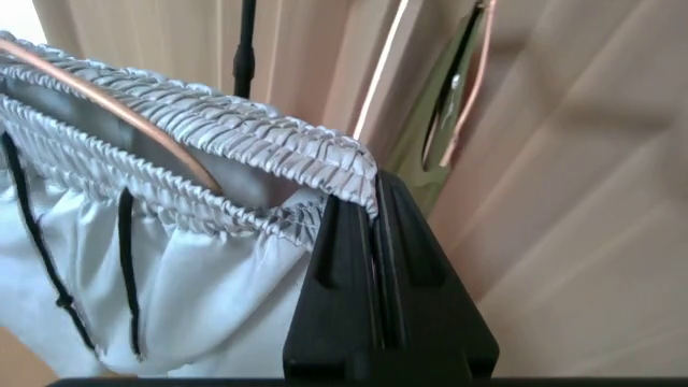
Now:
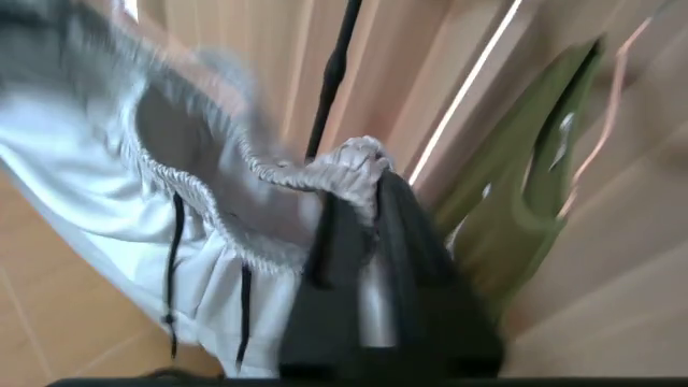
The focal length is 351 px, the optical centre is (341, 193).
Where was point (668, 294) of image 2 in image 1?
[588, 249]
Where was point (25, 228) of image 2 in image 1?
out of view
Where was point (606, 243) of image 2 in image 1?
[529, 209]
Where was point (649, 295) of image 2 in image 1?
[574, 253]
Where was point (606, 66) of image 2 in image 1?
[499, 34]
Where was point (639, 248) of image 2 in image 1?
[557, 210]
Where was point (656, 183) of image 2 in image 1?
[560, 143]
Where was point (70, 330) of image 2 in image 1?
out of view
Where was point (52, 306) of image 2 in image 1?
out of view
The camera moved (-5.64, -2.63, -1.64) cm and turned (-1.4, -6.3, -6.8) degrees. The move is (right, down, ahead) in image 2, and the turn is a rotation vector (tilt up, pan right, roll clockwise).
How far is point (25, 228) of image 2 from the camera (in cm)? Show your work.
In image 1: out of view, so can't triangulate
Depth by eye ≈ 108.0 cm
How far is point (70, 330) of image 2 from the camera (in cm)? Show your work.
In image 1: out of view, so can't triangulate
Depth by eye ≈ 94.6 cm
